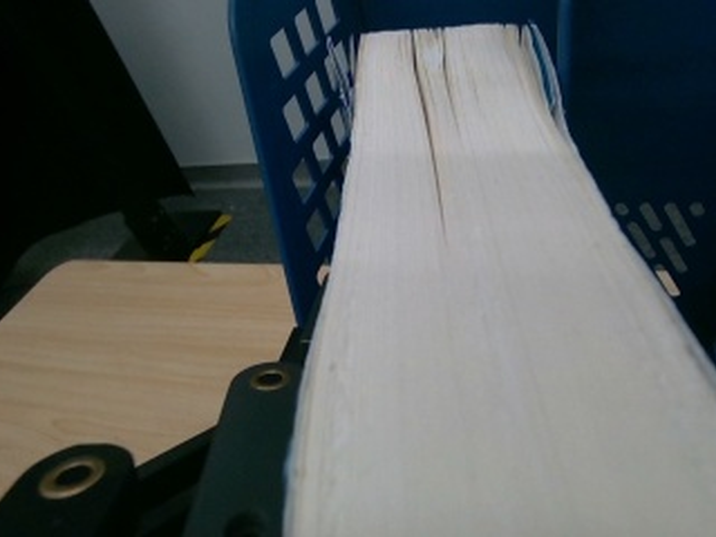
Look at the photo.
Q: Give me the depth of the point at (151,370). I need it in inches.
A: It's 16.7 inches away.
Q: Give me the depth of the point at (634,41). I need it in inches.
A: It's 6.8 inches away.
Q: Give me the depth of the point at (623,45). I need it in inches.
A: It's 6.8 inches away.
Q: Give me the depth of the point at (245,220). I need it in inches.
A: It's 64.5 inches away.
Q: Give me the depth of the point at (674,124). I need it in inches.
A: It's 7.4 inches away.
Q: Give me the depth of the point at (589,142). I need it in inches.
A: It's 8.0 inches away.
